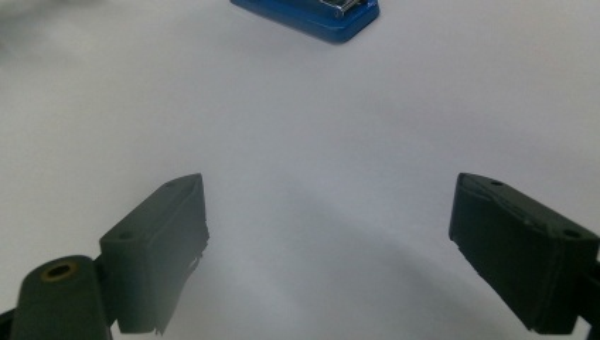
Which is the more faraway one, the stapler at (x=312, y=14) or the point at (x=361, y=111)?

Farther: the stapler at (x=312, y=14)

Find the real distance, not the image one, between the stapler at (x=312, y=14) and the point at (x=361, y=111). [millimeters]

About 90 mm, straight-line.

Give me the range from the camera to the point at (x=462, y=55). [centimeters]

19.0 cm, roughly.

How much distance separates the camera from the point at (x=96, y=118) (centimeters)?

About 21.4 cm.

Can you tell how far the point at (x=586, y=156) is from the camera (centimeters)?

It's roughly 14.2 cm from the lens.

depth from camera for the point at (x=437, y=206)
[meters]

0.141 m, roughly.

